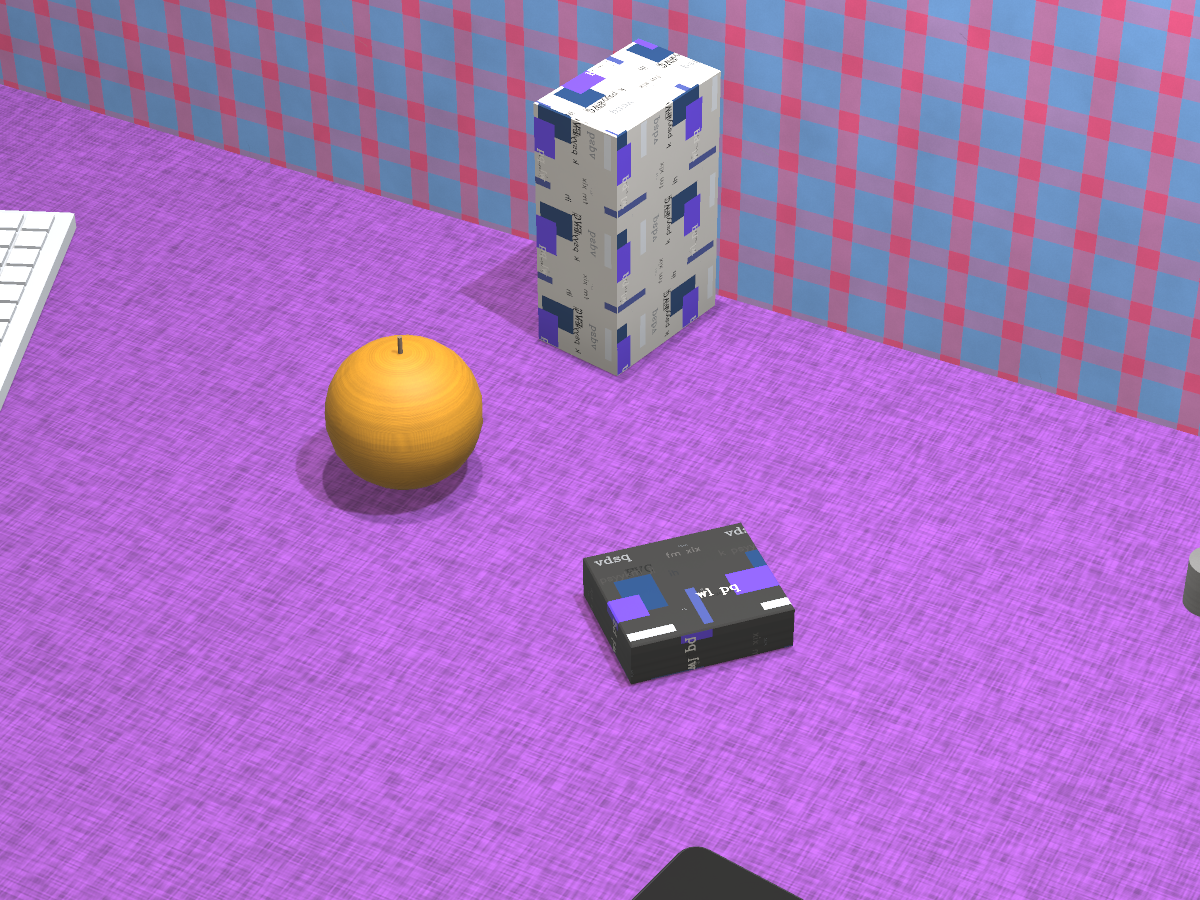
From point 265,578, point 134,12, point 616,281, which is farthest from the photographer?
point 134,12

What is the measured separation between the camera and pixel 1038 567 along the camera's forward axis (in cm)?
142.4

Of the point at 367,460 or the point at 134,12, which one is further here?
the point at 134,12

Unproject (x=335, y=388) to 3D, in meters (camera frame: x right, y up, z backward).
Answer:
(-0.139, 0.032, -1.448)

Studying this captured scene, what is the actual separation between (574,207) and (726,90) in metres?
0.27

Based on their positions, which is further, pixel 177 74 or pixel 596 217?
pixel 177 74

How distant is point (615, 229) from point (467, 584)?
0.22 m

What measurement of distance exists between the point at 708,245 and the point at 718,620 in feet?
1.00

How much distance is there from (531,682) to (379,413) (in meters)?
0.17

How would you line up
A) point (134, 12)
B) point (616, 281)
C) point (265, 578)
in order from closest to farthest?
point (265, 578), point (616, 281), point (134, 12)

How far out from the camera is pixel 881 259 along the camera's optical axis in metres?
1.76

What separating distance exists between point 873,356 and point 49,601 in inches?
19.12

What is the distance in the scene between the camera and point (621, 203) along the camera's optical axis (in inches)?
58.71

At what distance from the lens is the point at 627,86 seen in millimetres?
1504

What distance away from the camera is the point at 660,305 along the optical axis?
1565 millimetres

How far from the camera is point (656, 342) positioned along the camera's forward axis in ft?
5.17

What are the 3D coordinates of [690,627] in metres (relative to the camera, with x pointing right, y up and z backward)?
(0.044, -0.087, -1.349)

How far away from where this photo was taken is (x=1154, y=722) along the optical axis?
133.1 cm

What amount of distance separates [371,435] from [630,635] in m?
0.19

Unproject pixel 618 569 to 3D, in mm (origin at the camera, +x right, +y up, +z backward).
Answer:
(9, -60, -1384)

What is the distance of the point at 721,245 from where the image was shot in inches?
71.76

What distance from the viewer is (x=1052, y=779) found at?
1.30m

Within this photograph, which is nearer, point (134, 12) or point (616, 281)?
point (616, 281)
